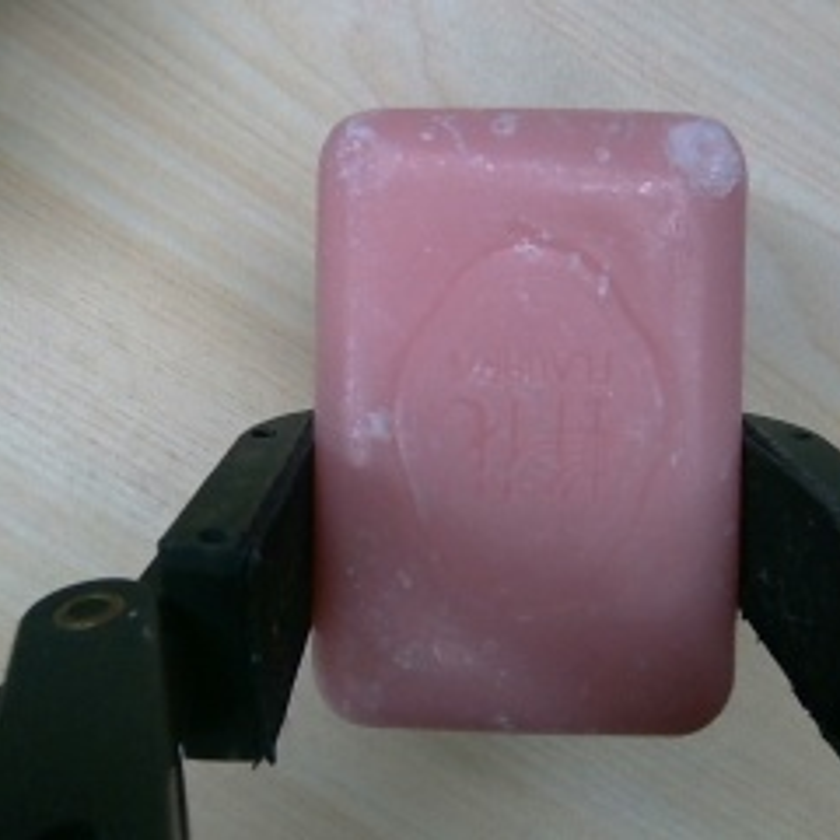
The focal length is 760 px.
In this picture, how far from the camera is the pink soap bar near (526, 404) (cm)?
8.5cm.
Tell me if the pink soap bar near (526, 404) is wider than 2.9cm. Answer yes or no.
Yes.
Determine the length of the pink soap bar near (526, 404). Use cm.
7.0cm.
